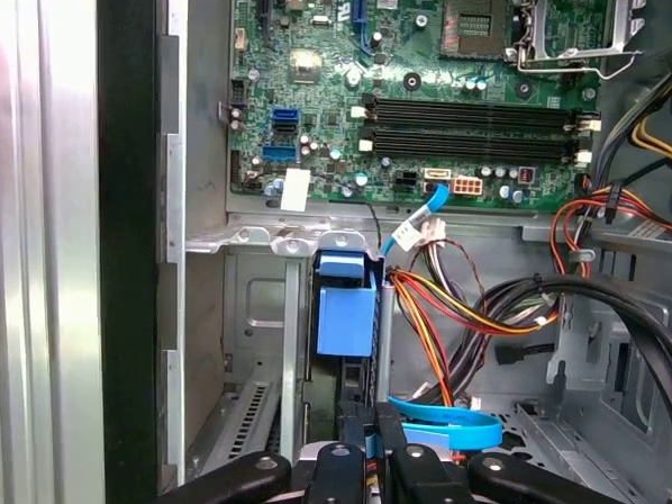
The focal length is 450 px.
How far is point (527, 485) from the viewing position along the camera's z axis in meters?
0.10

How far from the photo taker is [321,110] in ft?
0.97

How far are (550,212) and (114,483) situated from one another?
29.3 centimetres

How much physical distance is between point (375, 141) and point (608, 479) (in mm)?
247

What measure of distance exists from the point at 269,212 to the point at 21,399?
9.54 inches

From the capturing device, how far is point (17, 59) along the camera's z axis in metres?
0.31

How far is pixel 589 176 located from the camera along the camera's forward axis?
11.50 inches

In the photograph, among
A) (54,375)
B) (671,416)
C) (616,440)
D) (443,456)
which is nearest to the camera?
(443,456)

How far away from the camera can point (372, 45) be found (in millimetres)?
288

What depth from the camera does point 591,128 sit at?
27.9cm

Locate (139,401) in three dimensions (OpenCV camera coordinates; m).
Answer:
(-0.069, 0.053, 0.157)

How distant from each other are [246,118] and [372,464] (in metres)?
0.23

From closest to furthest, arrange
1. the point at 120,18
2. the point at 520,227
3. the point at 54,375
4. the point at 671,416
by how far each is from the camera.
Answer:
1. the point at 120,18
2. the point at 671,416
3. the point at 520,227
4. the point at 54,375

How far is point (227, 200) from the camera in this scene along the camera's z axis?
31.0 cm

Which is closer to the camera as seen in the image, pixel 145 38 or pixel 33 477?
pixel 145 38

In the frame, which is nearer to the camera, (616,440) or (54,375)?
(616,440)

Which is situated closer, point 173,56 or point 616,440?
point 173,56

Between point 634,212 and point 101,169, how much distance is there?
28.2 cm

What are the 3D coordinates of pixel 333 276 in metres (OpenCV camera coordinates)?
(-0.001, 0.009, 0.170)

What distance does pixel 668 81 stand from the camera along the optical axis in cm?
27.8

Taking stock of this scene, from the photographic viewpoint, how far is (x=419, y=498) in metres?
0.09

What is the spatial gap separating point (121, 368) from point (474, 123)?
9.76 inches

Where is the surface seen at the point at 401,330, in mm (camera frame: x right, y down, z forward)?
(48, 58, 327)
